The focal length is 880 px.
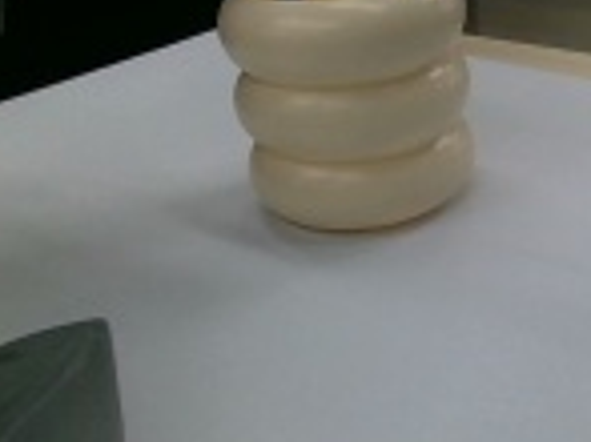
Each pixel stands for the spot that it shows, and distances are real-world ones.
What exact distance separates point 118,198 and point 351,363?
0.195 metres

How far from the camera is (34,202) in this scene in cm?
46.3

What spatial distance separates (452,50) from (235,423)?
18.1 centimetres

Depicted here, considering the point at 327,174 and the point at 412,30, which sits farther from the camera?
the point at 327,174

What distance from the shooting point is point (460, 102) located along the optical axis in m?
0.367

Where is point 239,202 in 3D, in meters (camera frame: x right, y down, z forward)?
(-0.025, -0.008, 0.425)

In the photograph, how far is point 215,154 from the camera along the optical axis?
481 millimetres

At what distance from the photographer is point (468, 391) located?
270 millimetres

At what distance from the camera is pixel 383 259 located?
354 millimetres

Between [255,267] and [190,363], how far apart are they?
6.4 cm

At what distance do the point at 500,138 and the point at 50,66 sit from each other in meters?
0.649

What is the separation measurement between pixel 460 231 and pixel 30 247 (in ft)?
0.631

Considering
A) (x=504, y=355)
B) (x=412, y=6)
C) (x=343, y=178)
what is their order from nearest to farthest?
(x=504, y=355)
(x=412, y=6)
(x=343, y=178)

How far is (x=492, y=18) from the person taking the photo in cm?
175.3

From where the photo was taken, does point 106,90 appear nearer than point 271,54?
No

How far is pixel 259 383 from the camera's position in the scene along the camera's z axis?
0.294 meters

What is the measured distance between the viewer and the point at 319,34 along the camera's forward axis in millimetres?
335

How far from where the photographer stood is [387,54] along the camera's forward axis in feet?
1.110

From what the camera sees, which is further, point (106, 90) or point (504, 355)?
point (106, 90)

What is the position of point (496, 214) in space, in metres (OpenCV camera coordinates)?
(0.087, -0.003, 0.372)

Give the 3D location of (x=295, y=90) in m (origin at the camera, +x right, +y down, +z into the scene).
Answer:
(0.001, -0.051, 0.354)

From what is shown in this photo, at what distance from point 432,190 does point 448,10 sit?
2.91 inches

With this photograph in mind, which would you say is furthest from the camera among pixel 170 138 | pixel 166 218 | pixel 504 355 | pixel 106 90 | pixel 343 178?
pixel 106 90
